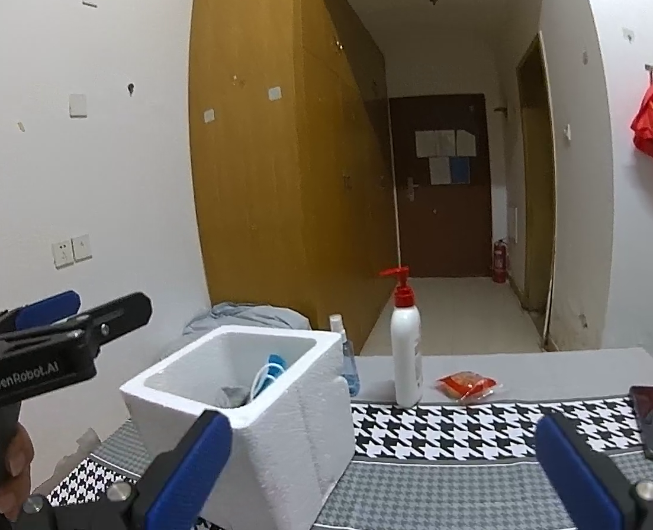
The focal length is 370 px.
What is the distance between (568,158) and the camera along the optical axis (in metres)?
1.52

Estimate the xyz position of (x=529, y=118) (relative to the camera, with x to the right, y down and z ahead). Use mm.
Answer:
(1509, -1202, 2338)

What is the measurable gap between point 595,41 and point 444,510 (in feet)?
5.36

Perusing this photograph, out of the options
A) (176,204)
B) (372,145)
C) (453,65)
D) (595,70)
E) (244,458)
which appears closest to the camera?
(244,458)

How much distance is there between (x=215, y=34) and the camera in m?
1.52

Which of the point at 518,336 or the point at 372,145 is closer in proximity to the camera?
the point at 518,336

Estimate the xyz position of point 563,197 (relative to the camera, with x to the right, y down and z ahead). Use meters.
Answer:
(1.269, -0.409, 1.660)

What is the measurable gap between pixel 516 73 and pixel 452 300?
213.9 cm

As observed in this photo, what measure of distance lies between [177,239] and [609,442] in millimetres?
1724

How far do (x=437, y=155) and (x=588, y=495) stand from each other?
400.5 centimetres

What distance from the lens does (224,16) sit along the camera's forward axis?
1.49 meters

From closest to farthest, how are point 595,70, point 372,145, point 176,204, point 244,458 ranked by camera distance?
point 244,458 → point 595,70 → point 176,204 → point 372,145

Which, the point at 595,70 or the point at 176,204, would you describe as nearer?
the point at 595,70

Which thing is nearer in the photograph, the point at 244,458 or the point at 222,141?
the point at 244,458

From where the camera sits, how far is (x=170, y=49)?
1.46 metres

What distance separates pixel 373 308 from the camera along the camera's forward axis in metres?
2.81

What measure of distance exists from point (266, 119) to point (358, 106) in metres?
1.21

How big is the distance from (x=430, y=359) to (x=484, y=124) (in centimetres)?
361.2

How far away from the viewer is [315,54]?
1677 mm

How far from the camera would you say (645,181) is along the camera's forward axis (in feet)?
3.18

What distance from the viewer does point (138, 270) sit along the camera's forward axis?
4.527 ft

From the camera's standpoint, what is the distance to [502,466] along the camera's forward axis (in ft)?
1.08

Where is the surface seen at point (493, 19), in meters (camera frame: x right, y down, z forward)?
(1.329, -2.238, 2.410)
